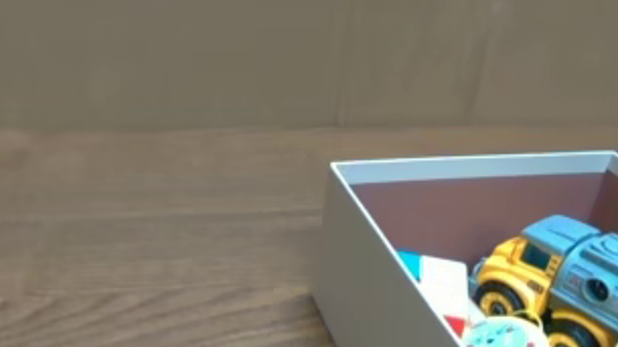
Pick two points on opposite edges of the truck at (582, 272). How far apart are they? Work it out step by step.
Physical size: about 6.4 cm
Endpoints: (549, 340), (603, 233)
Size in pixels = sqrt((603 - 549)^2 + (340 - 233)^2) = 120 px
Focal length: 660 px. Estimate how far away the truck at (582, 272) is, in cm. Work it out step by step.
Depth = focal length * physical size / size in pixels = 660 * 6.4 / 120 = 35.2 cm
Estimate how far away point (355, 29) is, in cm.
60.1
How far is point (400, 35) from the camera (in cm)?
61.4
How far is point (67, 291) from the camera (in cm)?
39.2
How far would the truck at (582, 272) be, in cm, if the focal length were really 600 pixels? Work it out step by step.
Depth = focal length * physical size / size in pixels = 600 * 6.4 / 120 = 32.0 cm
